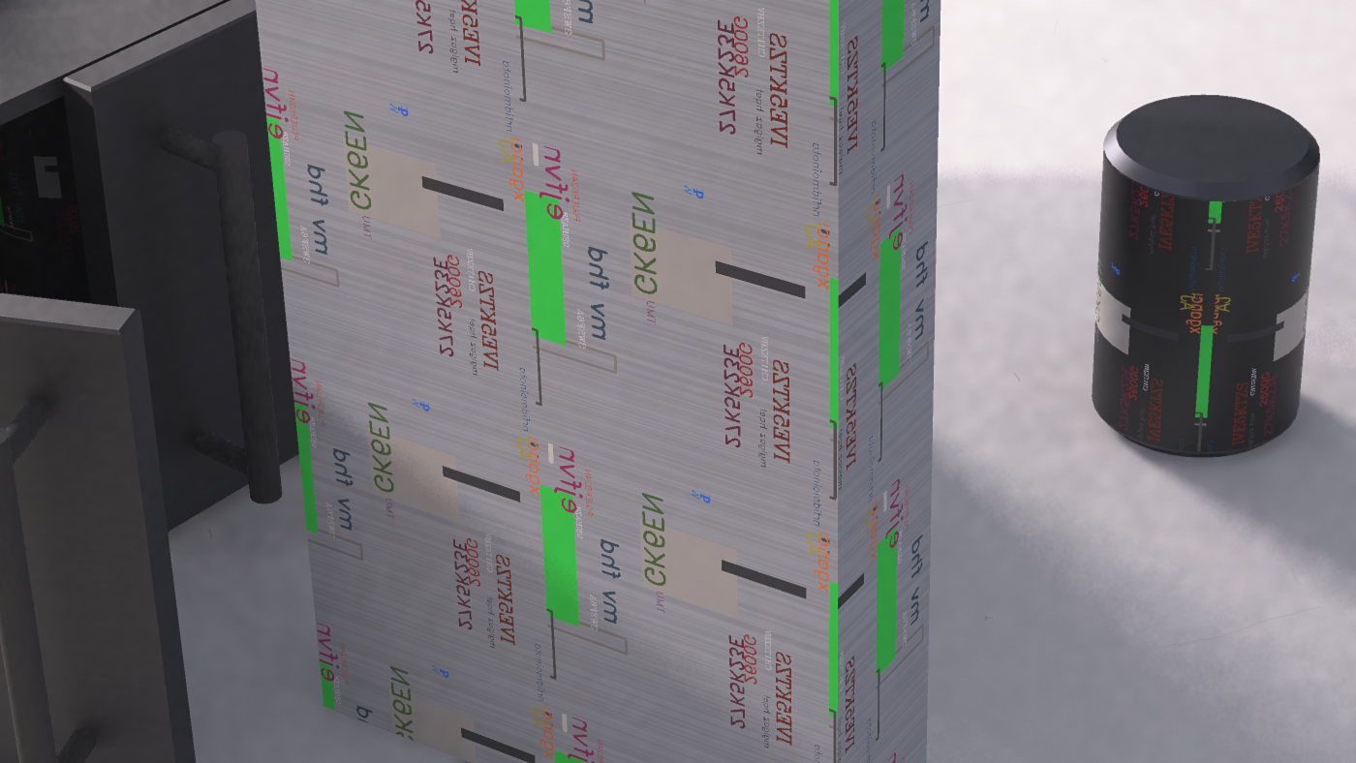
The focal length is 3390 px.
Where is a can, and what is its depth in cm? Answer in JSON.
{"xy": [1203, 274], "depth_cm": 115.3}
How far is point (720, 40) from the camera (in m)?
0.869
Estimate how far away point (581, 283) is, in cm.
93.5
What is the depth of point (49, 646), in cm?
100.7
